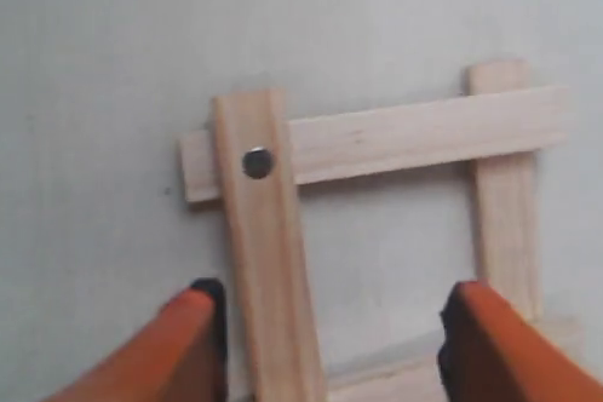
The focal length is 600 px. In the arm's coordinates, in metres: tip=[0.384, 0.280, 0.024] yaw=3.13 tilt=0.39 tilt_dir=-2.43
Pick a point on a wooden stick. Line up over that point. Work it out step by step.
Wooden stick: at (262, 195)
Going straight down, the gripper lands at: (302, 276)
Error right in the picture: about -0.010 m
Error up in the picture: about 0.021 m
Picture right, in the arm's axes = (cos(yaw), sin(yaw)) = (cos(3.13), sin(3.13)) = (-1.000, 0.012)
Picture up, in the arm's axes = (-sin(yaw), cos(yaw)) = (-0.012, -1.000)
Move = error right * picture right + error up * picture up = -0.010 * (-1.000, 0.012) + 0.021 * (-0.012, -1.000) = (0.010, -0.021) m
Goal = tip + move = (0.384, 0.280) + (0.010, -0.021) = (0.394, 0.259) m
Length of the move = sqrt(0.010^2 + (-0.021)^2) = 0.023 m
Already lined up (within 0.02 m)? 0.023 >= 0.02, so no
